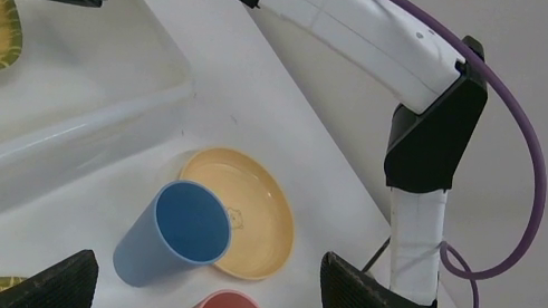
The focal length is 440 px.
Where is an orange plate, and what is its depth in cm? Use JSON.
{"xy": [257, 217], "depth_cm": 65.6}
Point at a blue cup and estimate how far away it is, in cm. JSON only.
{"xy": [173, 231], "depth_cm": 48.4}
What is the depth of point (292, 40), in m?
0.883
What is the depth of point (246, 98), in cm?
76.8
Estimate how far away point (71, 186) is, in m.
0.502
